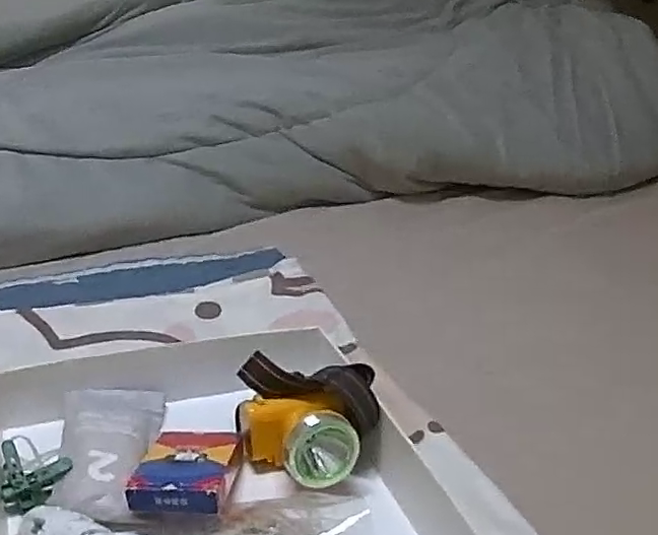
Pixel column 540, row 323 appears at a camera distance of 76.3 cm.
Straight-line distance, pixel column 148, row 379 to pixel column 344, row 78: 59.6 cm.
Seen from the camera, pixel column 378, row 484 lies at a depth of 50.8 cm.
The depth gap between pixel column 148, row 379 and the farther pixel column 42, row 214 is 24.4 cm.
